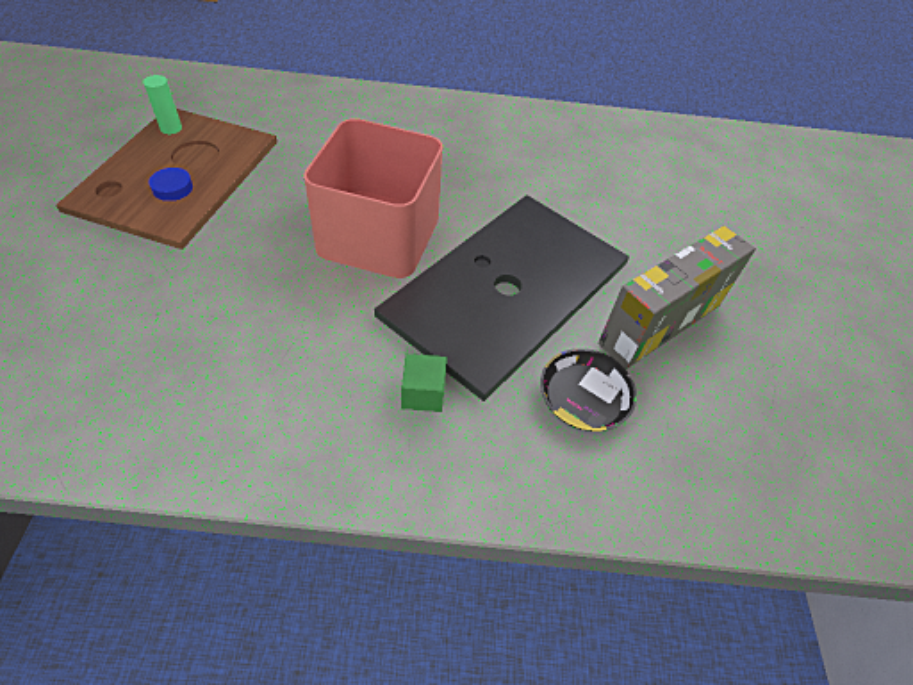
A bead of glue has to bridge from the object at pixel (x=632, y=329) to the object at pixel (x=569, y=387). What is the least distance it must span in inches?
0.4
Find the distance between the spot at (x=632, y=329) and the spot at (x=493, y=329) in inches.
4.2
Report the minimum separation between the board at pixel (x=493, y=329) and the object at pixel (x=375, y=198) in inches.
0.4
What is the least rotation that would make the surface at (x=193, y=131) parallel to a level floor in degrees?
0
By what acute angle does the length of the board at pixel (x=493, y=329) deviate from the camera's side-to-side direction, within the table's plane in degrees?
48
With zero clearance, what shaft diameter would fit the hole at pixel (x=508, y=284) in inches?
0.9
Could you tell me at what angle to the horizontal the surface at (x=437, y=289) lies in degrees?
0
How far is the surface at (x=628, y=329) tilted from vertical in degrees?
0
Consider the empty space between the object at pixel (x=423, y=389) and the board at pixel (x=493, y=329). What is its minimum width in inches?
0.2
